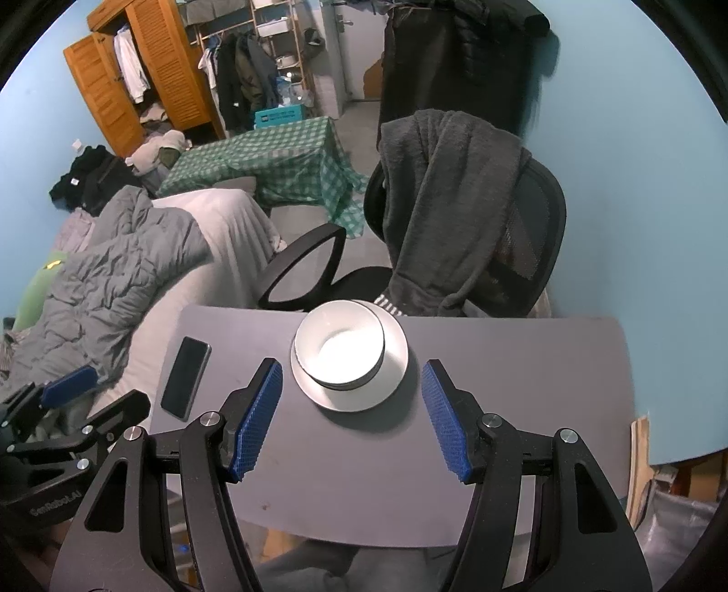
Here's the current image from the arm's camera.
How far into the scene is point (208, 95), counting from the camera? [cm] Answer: About 141.4 centimetres.
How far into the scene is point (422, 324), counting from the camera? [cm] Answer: About 44.2 centimetres.
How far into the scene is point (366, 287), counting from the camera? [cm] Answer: About 73.1 centimetres.
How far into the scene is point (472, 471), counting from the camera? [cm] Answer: About 6.3 centimetres.
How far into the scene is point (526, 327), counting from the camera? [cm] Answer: About 41.8 centimetres.
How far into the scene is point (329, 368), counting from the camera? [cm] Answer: About 30.5 centimetres.
